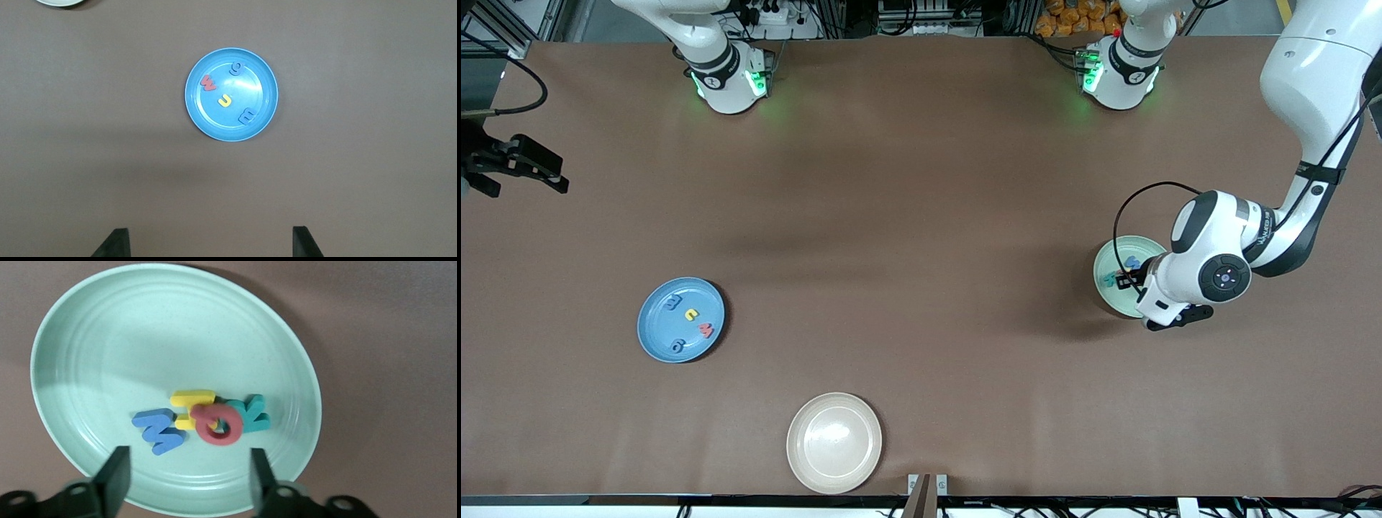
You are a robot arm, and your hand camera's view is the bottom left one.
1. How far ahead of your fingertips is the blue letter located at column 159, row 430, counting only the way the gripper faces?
6.8 centimeters
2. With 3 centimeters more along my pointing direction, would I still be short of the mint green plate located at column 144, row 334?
yes
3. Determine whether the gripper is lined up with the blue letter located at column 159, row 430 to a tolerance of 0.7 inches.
no
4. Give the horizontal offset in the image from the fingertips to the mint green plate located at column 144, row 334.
left 3.4 centimeters
